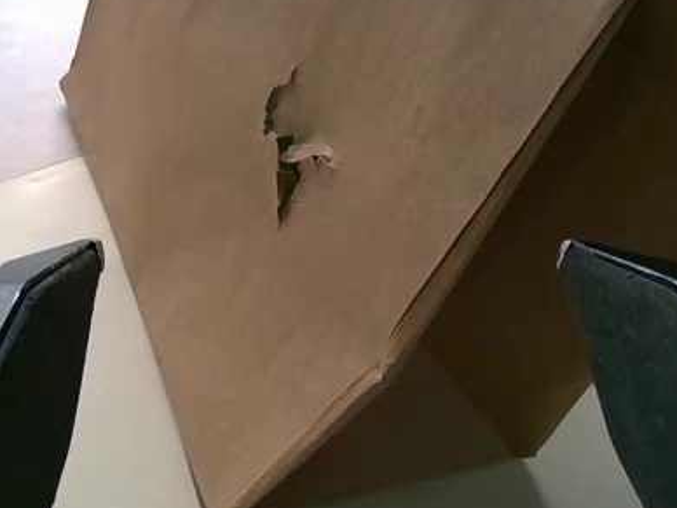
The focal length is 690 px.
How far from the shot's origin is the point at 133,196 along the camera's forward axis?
21.5 cm

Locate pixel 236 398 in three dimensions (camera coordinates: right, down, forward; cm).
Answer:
(-2.4, 3.4, 16.1)

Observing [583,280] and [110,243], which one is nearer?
[583,280]

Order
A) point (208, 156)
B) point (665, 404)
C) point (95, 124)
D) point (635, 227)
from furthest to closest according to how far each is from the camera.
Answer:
point (95, 124)
point (208, 156)
point (635, 227)
point (665, 404)

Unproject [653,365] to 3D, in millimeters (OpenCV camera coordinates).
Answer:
(37, 13, 85)

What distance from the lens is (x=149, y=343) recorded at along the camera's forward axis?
205 mm

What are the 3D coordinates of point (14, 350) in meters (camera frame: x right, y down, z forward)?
(-0.033, 0.010, 0.068)

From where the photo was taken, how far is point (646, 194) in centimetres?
13.4

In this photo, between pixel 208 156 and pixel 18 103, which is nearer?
pixel 208 156

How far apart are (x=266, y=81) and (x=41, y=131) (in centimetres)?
13.4

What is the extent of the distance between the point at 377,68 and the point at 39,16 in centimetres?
25.5

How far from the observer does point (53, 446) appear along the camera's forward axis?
0.259ft

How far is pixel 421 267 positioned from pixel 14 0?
0.30 meters

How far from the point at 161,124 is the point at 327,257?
0.286 ft

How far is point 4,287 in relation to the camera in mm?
75

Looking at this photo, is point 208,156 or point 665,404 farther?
point 208,156

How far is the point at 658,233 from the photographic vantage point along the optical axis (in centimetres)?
13.8

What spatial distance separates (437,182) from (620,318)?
0.04 metres

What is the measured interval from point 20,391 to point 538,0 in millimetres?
93

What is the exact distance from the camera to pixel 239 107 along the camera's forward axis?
6.65 inches

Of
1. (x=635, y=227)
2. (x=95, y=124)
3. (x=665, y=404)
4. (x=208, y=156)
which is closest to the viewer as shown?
(x=665, y=404)

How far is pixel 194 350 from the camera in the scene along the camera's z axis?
0.18 metres

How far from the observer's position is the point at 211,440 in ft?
0.55
